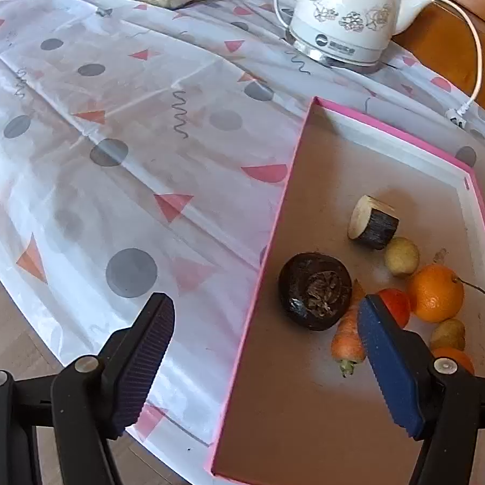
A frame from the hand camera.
Input: Suppose the white ceramic kettle at x=343, y=13 gets nudged to the left in the picture; would it end up more centred?
Output: yes
Input: In a depth map from this camera where larger values mean farther, would the white ceramic kettle at x=343, y=13 have a smaller value than the tapered carrot at x=348, y=339?
Output: no
Input: Does the white ceramic kettle at x=343, y=13 appear somewhere other than left of the photo's centre?
Output: yes
